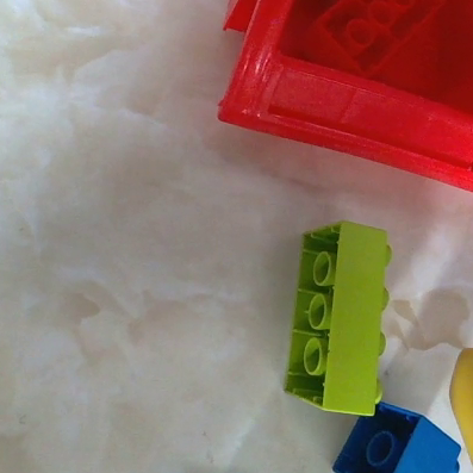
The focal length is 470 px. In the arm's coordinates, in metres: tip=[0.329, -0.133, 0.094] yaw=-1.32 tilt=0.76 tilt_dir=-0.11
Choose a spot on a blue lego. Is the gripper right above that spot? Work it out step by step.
Blue lego: pixel (393, 445)
Where the gripper would land: (146, 346)
Error right in the picture ~ 0.084 m
Error up in the picture ~ -0.033 m
Picture right, in the arm's axes = (cos(yaw), sin(yaw)) = (cos(-1.32), sin(-1.32)) = (0.248, -0.969)
Picture up, in the arm's axes = (-sin(yaw), cos(yaw)) = (0.969, 0.248)
Move = error right * picture right + error up * picture up = 0.084 * (0.248, -0.969) + (-0.033) * (0.969, 0.248) = (-0.011, -0.090) m
Target = tip + move = (0.329, -0.133) + (-0.011, -0.090) = (0.318, -0.223) m
Distance to move = sqrt((-0.011)**2 + (-0.090)**2) = 0.091 m
Lined up (within 0.02 m)? 0.091 >= 0.02, so no
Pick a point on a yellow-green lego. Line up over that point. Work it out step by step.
Yellow-green lego: pixel (337, 338)
Where the gripper would land: (146, 346)
Error right in the picture ~ 0.058 m
Error up in the picture ~ 0.004 m
Picture right, in the arm's axes = (cos(yaw), sin(yaw)) = (cos(-1.32), sin(-1.32)) = (0.248, -0.969)
Picture up, in the arm's axes = (-sin(yaw), cos(yaw)) = (0.969, 0.248)
Move = error right * picture right + error up * picture up = 0.058 * (0.248, -0.969) + 0.004 * (0.969, 0.248) = (0.018, -0.055) m
Target = tip + move = (0.329, -0.133) + (0.018, -0.055) = (0.347, -0.188) m
Distance to move = sqrt(0.018**2 + (-0.055)**2) = 0.058 m
Lined up already (within 0.02 m)? 0.058 >= 0.02, so no
